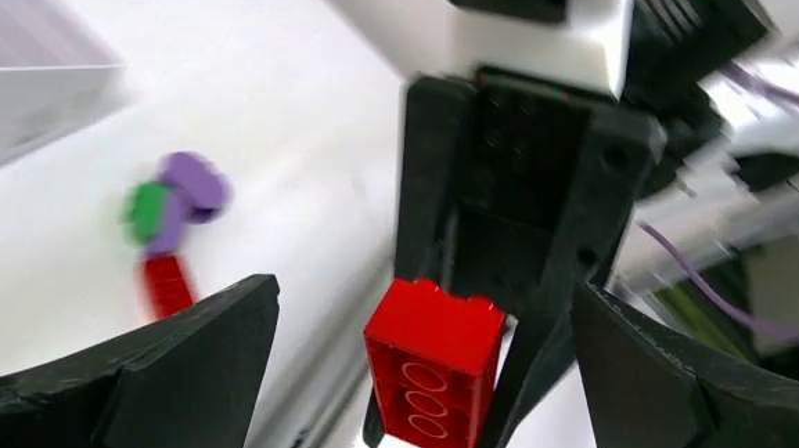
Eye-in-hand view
With two side-by-side cameras at this spot, which would have the bigger pixel offset between views: the red lego seen at (432, 342) or the purple lego seen at (189, 173)?
=> the red lego
In standard pixel coordinates, does the purple lego seen at (189, 173) have a larger x-coordinate than the red lego seen at (432, 342)?
=> no
Starting at the camera, which would the arm touch after the longer straight move, the purple lego seen at (189, 173) or the red lego seen at (432, 342)?
=> the purple lego
Placing cropped thumbnails of the purple lego seen at (189, 173) and the red lego seen at (432, 342) side by side in their original left-to-right order, which would be at the left end, the red lego seen at (432, 342) or the purple lego seen at (189, 173)?
=> the purple lego
Suppose the picture is drawn on a screen starting at its top row. Which shows up first, the red lego seen at (432, 342) or the purple lego seen at (189, 173)?
=> the purple lego
